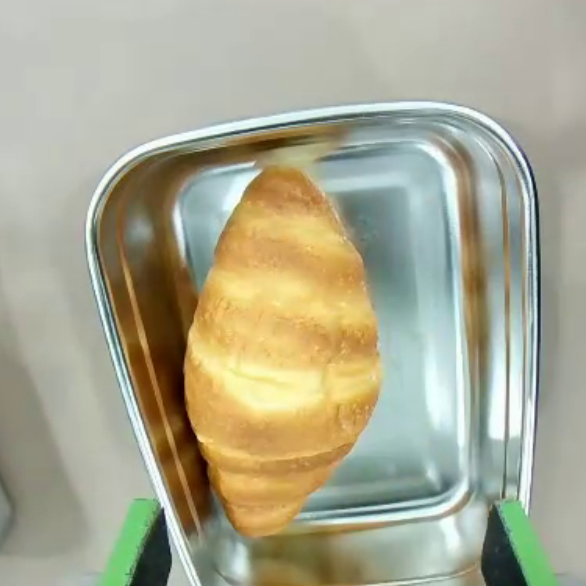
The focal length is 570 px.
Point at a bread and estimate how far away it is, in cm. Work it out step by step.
Pixel: (282, 366)
Edges: (185, 355), (377, 345)
Apparent size = sqrt((377 - 185)**2 + (355 - 345)**2) = 192 px
Physical size ~ 6.3 cm
Depth = focal length * physical size / apparent size = 570 * 6.3 / 192 = 18.7 cm
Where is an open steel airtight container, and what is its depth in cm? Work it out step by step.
Pixel: (513, 296)
Edges: (120, 387), (538, 345)
Apparent size = sqrt((538 - 120)**2 + (387 - 345)**2) = 420 px
Physical size ~ 12.7 cm
Depth = focal length * physical size / apparent size = 570 * 12.7 / 420 = 17.2 cm
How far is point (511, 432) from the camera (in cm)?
18.3
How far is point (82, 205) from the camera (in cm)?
20.0
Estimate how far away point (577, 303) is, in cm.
21.3
